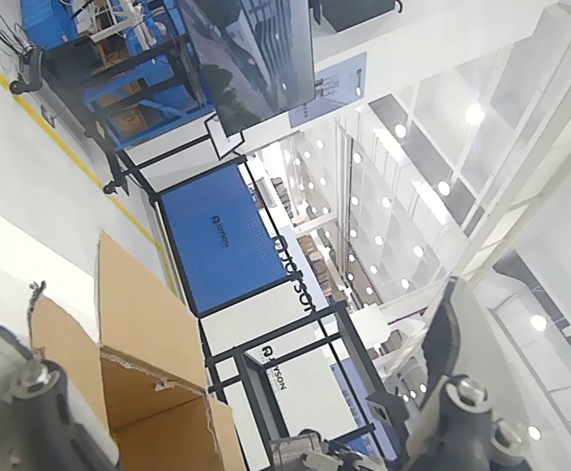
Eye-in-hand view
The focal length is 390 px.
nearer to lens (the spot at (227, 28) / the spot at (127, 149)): the spot at (227, 28)
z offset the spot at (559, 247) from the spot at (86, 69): 5.77 metres
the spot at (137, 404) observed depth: 0.49 metres
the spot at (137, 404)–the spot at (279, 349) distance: 2.92 metres
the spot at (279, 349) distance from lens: 3.31 metres
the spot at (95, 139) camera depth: 2.96 metres
